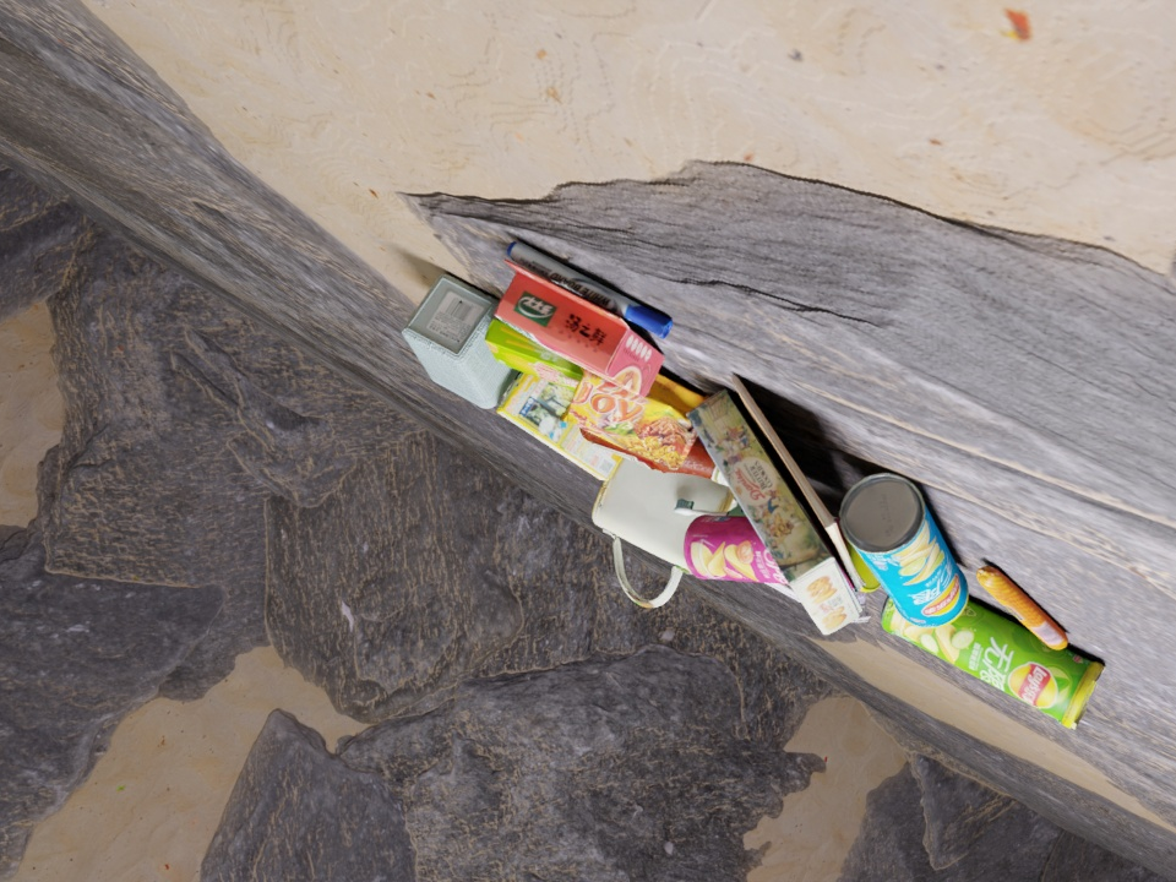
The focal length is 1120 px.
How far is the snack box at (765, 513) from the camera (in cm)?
98.5
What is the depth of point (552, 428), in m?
1.182
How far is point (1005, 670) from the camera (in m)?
1.115
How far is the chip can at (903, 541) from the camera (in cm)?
97.4
